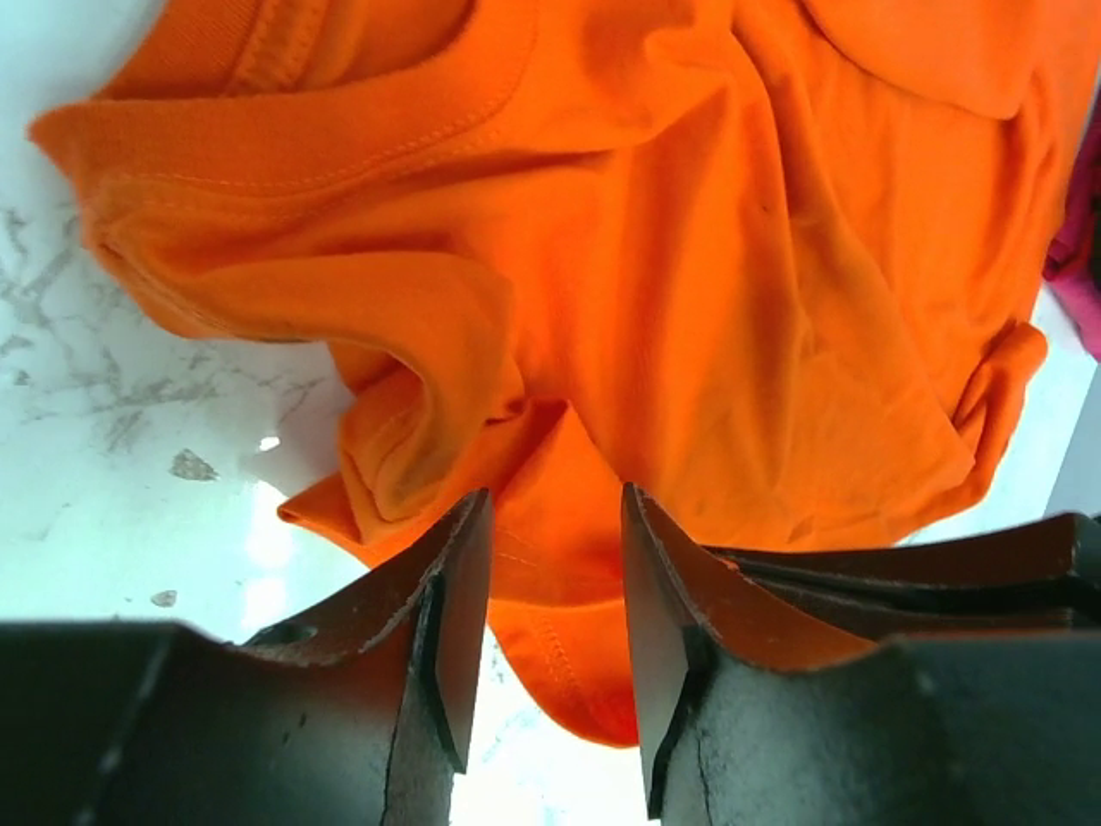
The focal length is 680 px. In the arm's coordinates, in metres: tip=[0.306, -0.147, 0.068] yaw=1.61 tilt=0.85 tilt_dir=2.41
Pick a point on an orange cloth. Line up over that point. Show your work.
Orange cloth: at (701, 250)
Spot straight below the gripper: (428, 432)
Gap right in the picture ≈ 0.102 m
Gap up in the picture ≈ 0.046 m
Picture right, in the arm's axes = (cos(yaw), sin(yaw)) = (cos(1.61), sin(1.61)) = (-0.039, 0.999)
Picture up, in the arm's axes = (-sin(yaw), cos(yaw)) = (-0.999, -0.039)
Move = gap right × picture right + gap up × picture up = 0.102 × (-0.039, 0.999) + 0.046 × (-0.999, -0.039) = (-0.050, 0.100) m
Target = tip + move = (0.306, -0.147) + (-0.050, 0.100) = (0.256, -0.047) m
Length of the move = √((-0.050)² + 0.100²) = 0.112 m
Lined up before moving (within 0.02 m)? 0.112 ≥ 0.02, so no
